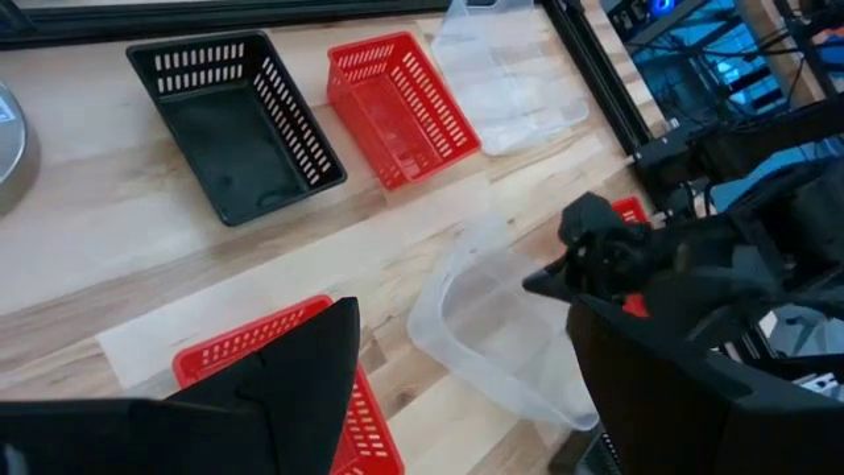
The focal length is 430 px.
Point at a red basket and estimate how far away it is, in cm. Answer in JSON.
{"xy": [393, 104], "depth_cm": 49.8}
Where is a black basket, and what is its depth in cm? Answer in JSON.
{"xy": [218, 83], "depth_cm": 39.5}
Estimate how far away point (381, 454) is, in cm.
33.7
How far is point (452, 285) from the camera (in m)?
0.47
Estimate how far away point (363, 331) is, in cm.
40.1
